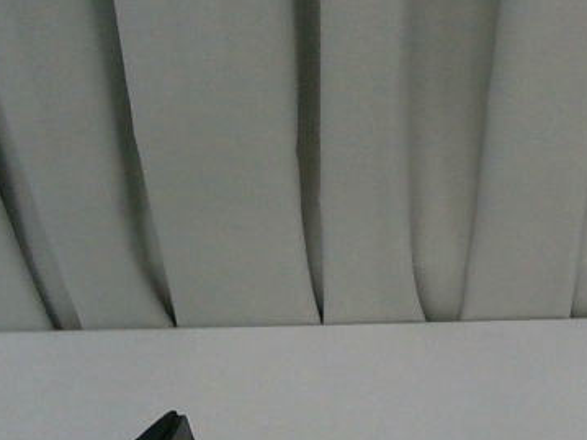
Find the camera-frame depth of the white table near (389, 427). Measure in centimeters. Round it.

45 cm

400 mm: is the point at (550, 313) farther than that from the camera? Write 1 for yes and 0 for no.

1

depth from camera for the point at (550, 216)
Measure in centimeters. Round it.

48 cm

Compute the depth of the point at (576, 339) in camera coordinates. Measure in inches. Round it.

21 in

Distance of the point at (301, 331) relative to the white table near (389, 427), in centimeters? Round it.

14 cm

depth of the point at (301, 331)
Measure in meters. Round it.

0.57 m

